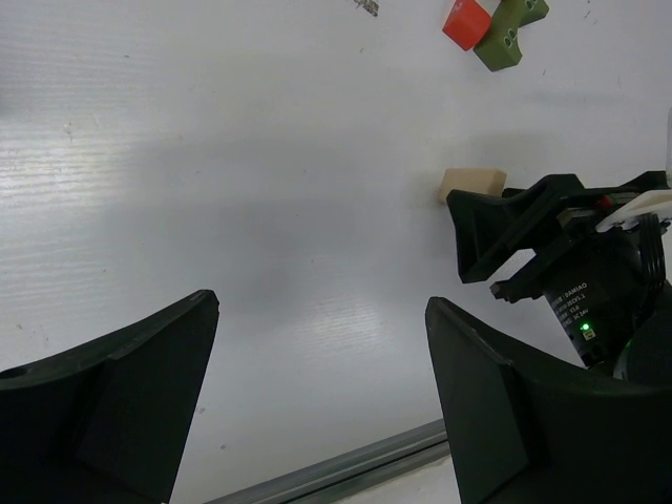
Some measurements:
Question: Name the object, the pale tan wooden block at column 484, row 181 or the red block at column 467, row 25, that is farther from the gripper's fingertips.
Answer: the red block

Question: If the robot picked up the pale tan wooden block at column 484, row 181 and carried it over to the green block at column 498, row 49, would it move up or down in the image?
Answer: up

Question: To be centred horizontally in the shot, must the green block at column 498, row 49 move to the right or to the left?
Answer: left

Question: Would a 200mm advance of the gripper leave its fingertips short of the spot where they're even with the green block at column 498, row 49?
Answer: yes

